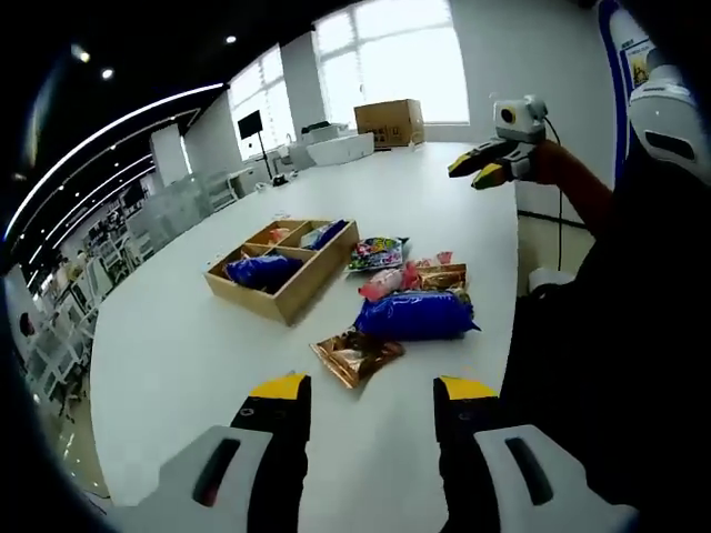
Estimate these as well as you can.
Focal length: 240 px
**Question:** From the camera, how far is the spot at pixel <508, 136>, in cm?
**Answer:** approx. 26.7 cm

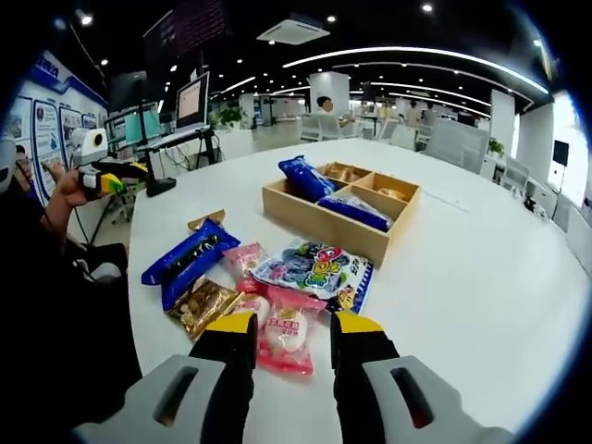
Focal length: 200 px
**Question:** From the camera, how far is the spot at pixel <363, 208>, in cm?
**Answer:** approx. 21.0 cm

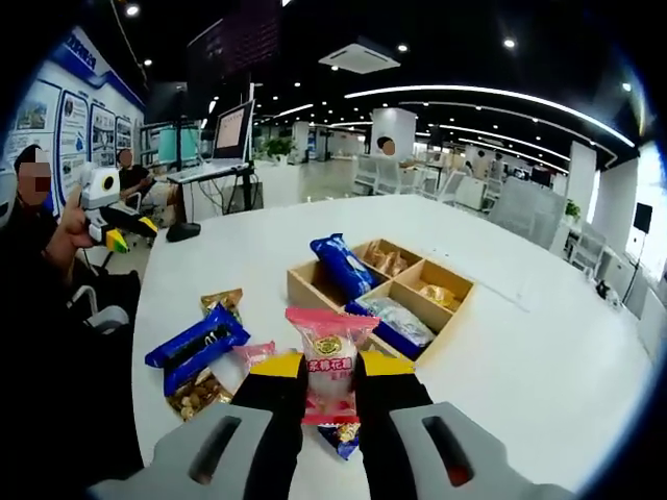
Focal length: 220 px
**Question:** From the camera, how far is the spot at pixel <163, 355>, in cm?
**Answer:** approx. 14.6 cm

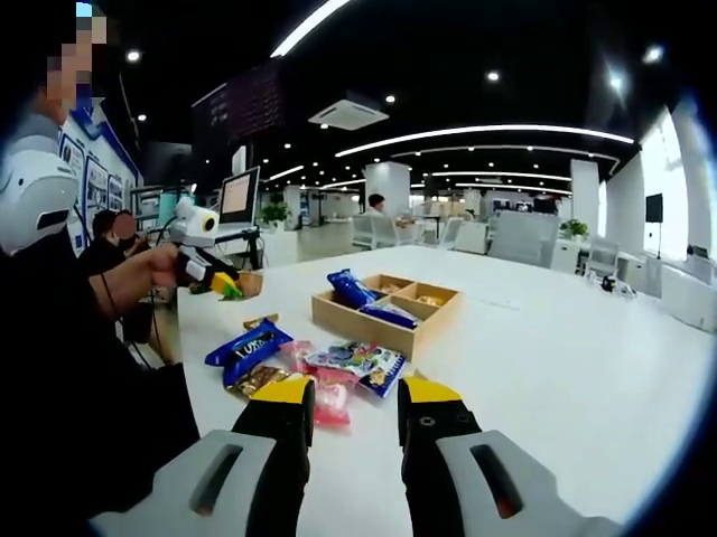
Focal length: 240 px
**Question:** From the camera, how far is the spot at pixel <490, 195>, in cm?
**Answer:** approx. 499.0 cm

